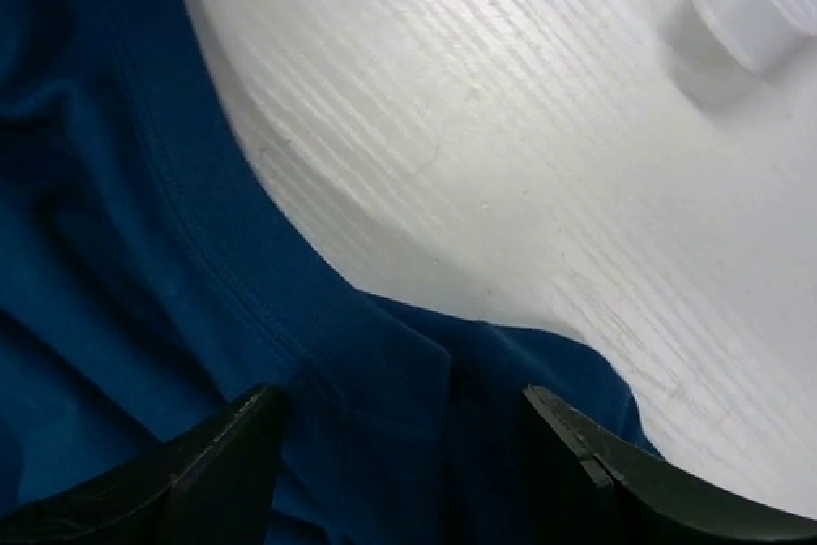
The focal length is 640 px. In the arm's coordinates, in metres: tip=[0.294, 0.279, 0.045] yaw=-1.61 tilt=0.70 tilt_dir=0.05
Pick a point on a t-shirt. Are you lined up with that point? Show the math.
T-shirt: pixel (47, 247)
Where the gripper would land if lowered straight down: (401, 381)
Error right in the picture: about -0.093 m
Error up in the picture: about 0.034 m
Picture right, in the arm's axes = (cos(yaw), sin(yaw)) = (cos(-1.61), sin(-1.61)) = (-0.039, -0.999)
Picture up, in the arm's axes = (-sin(yaw), cos(yaw)) = (0.999, -0.039)
Move = error right * picture right + error up * picture up = -0.093 * (-0.039, -0.999) + 0.034 * (0.999, -0.039) = (0.038, 0.092) m
New position = tip + move = (0.294, 0.279) + (0.038, 0.092) = (0.332, 0.371) m
Distance to move = sqrt(0.038^2 + 0.092^2) = 0.100 m
Lined up (within 0.02 m)? 0.100 >= 0.02, so no
